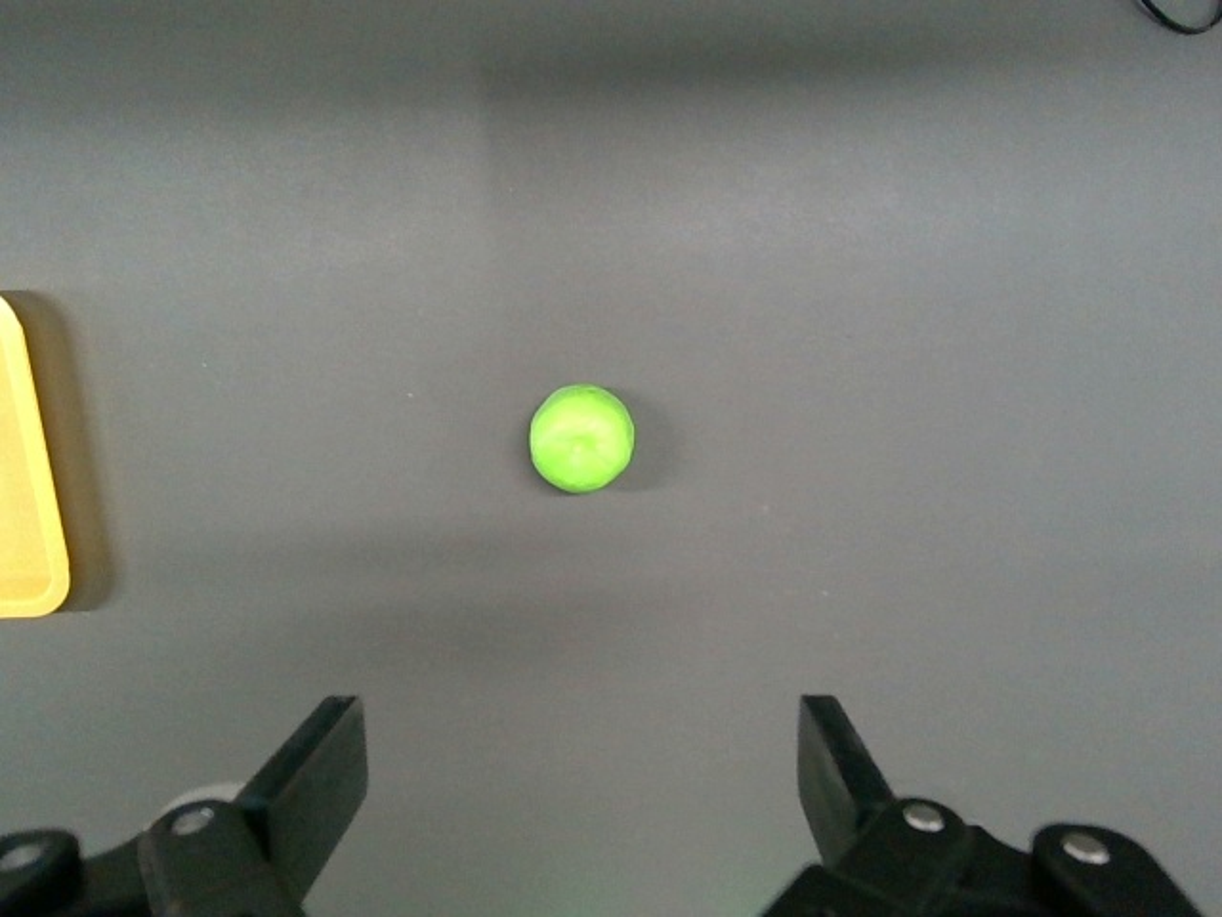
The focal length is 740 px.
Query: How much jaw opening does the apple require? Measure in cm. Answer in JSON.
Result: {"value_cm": 7.5}
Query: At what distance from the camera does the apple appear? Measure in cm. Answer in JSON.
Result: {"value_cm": 51.1}
